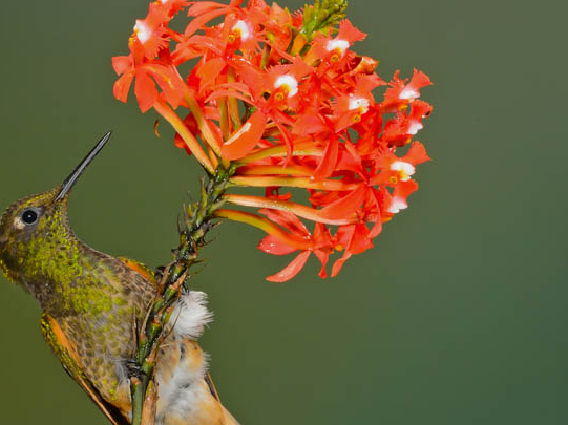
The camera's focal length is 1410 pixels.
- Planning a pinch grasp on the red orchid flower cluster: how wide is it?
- 6.5 cm.
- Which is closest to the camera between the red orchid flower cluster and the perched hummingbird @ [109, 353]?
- The red orchid flower cluster.
